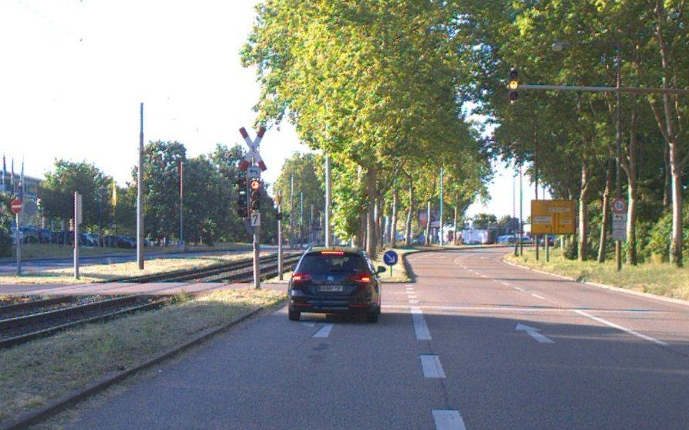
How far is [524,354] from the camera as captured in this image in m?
18.0

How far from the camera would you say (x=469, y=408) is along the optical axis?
12.0 m

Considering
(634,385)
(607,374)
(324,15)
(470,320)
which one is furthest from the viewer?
(324,15)

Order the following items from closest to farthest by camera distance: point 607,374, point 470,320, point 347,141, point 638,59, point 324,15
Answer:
point 607,374, point 470,320, point 324,15, point 347,141, point 638,59

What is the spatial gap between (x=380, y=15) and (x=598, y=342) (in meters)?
37.4

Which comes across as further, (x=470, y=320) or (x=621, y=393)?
(x=470, y=320)

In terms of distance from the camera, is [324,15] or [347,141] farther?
[347,141]

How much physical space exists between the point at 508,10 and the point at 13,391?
6285 cm

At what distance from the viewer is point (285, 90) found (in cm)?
7233

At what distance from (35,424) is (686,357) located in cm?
1095

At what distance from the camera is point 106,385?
494 inches

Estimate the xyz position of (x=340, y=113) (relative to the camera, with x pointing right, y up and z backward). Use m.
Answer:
(-0.22, 4.36, -56.65)

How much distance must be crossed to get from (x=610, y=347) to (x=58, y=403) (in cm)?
1098

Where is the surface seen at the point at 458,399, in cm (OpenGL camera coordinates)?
(113, -176, -1259)

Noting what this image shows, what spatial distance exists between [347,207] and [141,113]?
11607mm

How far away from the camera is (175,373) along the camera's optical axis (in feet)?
48.1

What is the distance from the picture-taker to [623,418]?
453 inches

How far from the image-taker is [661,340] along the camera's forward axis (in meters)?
21.5

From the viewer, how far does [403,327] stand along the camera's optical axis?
23436mm

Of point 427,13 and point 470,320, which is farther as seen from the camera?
point 427,13

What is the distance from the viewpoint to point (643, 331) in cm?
2324

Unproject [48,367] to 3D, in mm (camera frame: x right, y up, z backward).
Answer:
(-3242, -1601, -13423)

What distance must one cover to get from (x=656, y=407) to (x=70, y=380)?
18.9ft
